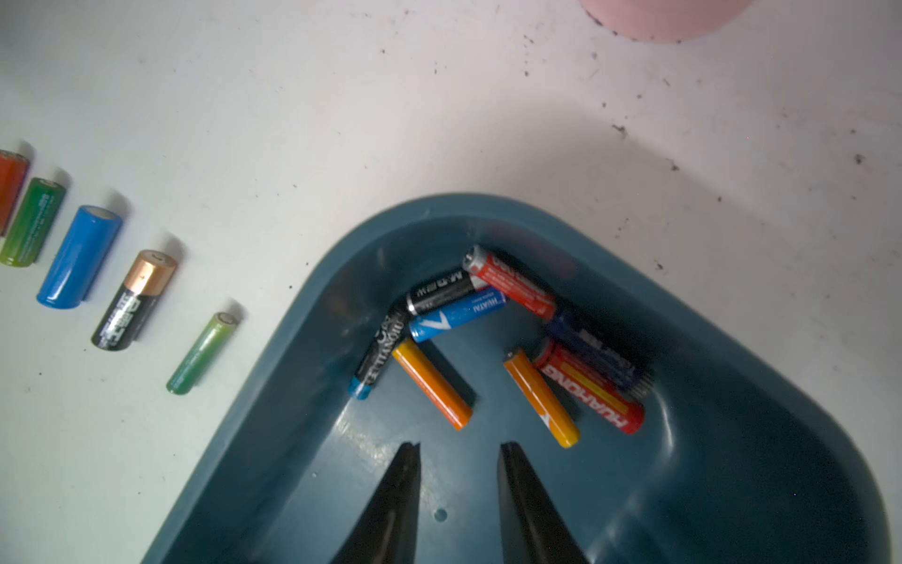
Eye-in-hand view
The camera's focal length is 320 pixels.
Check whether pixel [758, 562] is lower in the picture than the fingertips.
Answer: Yes
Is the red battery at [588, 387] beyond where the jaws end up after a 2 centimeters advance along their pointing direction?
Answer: Yes
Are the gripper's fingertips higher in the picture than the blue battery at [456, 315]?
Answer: No
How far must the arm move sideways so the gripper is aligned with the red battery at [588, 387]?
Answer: 5 centimeters to the right
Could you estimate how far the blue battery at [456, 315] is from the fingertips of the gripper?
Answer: Roughly 5 centimeters
